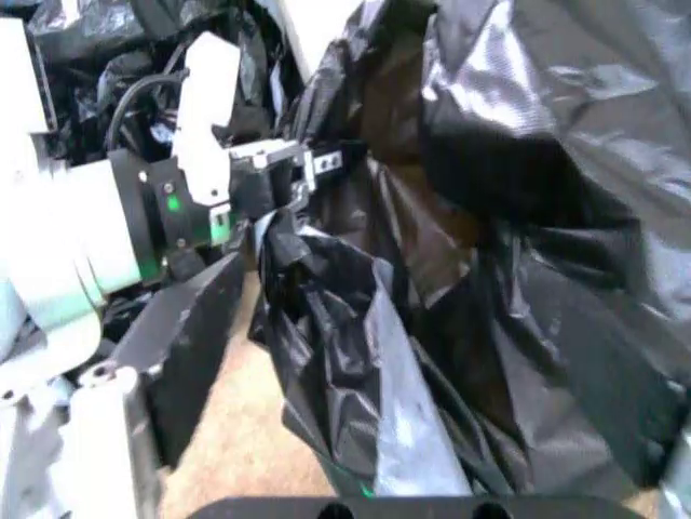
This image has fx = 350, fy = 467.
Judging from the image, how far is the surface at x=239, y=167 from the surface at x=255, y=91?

Looks like 49.2 centimeters.

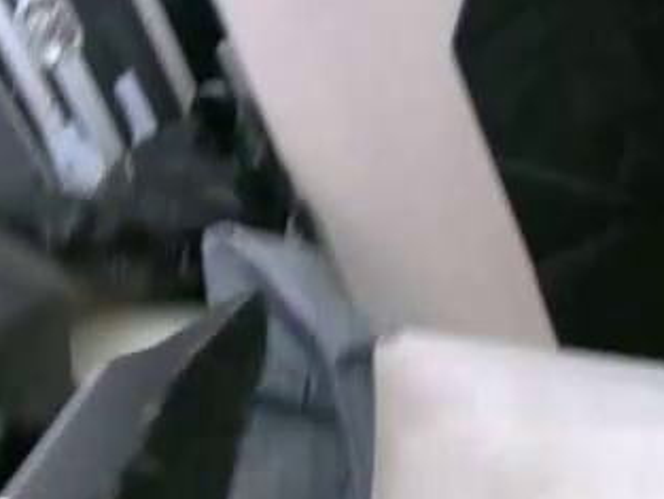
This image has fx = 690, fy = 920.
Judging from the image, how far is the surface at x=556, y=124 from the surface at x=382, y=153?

Looks like 30.0 centimeters.

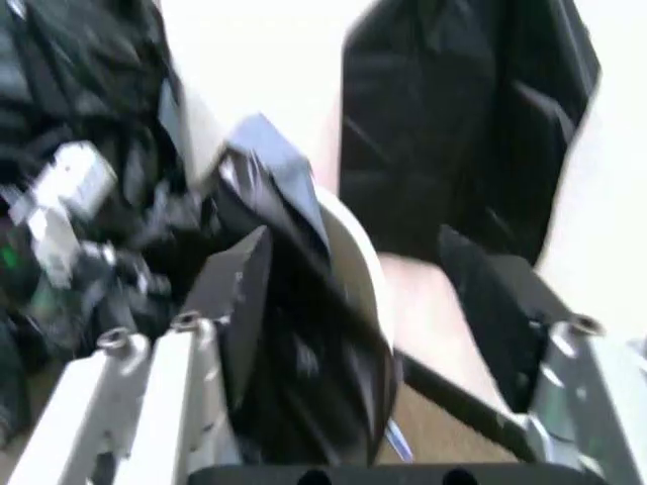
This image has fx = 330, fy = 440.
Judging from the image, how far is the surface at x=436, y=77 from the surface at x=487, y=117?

Looks like 7.2 centimeters.

